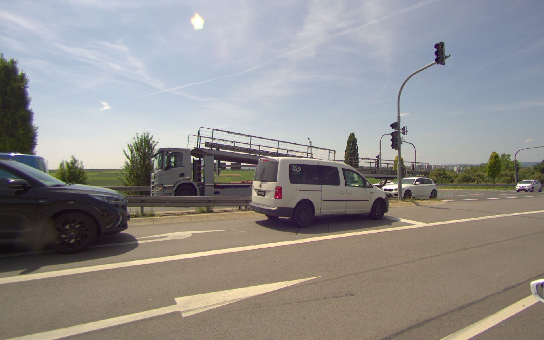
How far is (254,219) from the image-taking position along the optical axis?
8282mm

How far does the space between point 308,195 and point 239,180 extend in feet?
28.6

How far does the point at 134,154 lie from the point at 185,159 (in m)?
10.8

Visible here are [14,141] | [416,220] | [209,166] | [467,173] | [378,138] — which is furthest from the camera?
[467,173]

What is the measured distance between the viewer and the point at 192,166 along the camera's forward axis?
14.1 metres

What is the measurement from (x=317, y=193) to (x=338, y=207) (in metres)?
0.88

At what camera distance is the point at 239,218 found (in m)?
8.53

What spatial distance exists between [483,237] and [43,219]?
9105 millimetres

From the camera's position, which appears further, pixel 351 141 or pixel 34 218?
pixel 351 141

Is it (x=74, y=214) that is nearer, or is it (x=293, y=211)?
(x=74, y=214)

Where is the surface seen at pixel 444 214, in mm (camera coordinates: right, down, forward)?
(6053, 1447, 9913)

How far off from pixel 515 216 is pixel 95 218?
12.7m

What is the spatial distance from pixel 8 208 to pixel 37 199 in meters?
0.37

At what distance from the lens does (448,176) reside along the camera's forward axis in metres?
58.2

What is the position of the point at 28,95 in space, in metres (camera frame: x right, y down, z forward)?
(-17.36, -5.23, 19.70)

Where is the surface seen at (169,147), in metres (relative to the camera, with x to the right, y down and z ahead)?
(-5.16, -1.18, 13.79)

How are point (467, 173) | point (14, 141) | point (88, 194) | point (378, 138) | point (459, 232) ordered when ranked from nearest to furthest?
1. point (88, 194)
2. point (459, 232)
3. point (14, 141)
4. point (378, 138)
5. point (467, 173)

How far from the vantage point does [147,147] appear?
23870 mm

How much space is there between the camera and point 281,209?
7.17 m

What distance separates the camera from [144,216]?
7606 mm

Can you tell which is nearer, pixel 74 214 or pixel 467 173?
pixel 74 214

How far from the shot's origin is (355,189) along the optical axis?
8.50 m

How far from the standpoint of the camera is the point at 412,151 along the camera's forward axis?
1439 inches
